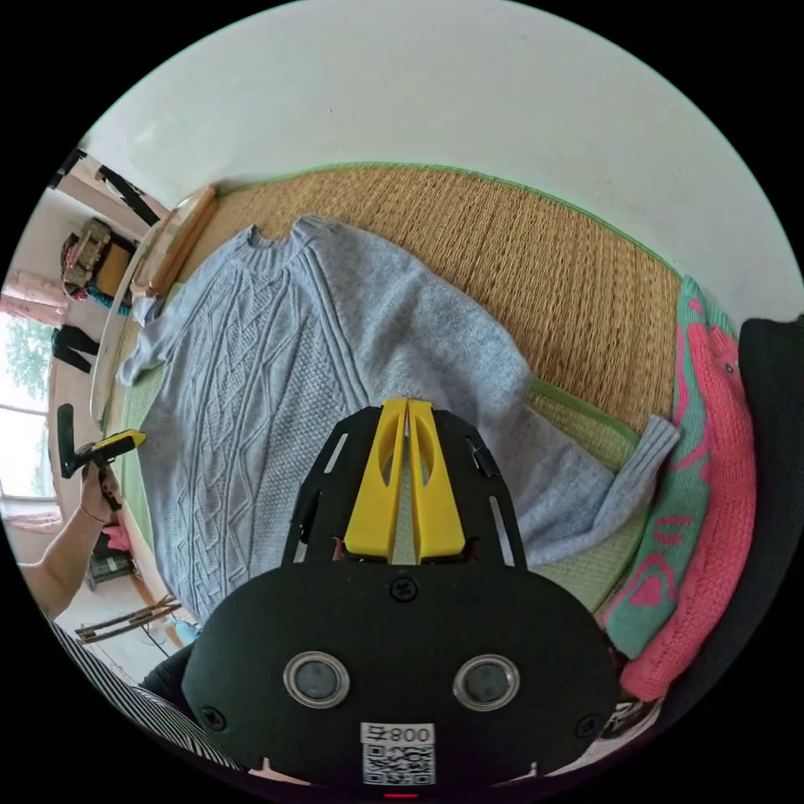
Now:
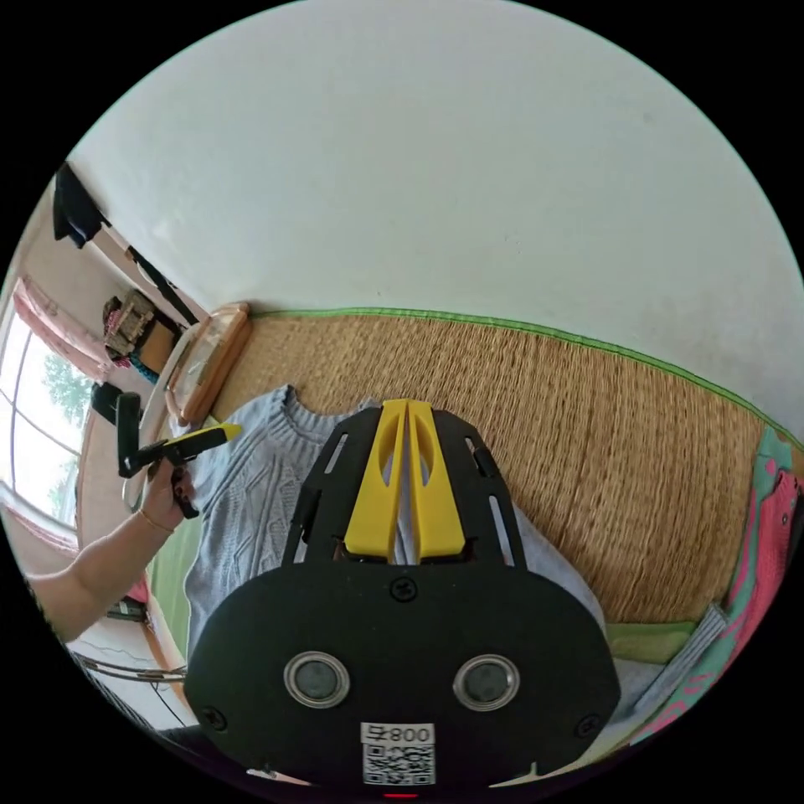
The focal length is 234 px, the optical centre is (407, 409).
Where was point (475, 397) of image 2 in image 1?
[401, 205]
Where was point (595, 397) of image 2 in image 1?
[500, 208]
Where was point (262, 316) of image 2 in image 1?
[229, 193]
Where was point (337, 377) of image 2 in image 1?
[294, 211]
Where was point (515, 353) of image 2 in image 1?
[437, 181]
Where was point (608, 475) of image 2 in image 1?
[507, 252]
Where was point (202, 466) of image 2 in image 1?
[167, 323]
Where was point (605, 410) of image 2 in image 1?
[507, 215]
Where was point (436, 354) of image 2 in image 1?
[377, 184]
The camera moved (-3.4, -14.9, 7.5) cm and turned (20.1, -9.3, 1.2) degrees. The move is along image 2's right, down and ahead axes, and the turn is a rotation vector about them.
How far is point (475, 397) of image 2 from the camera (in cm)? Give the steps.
In image 1: (401, 205)
Lens distortion: too large to triangulate
Estimated depth ≈ 22.3 cm
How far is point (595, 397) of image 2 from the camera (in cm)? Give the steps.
In image 1: (500, 208)
Lens distortion: too large to triangulate
Estimated depth ≈ 17.9 cm
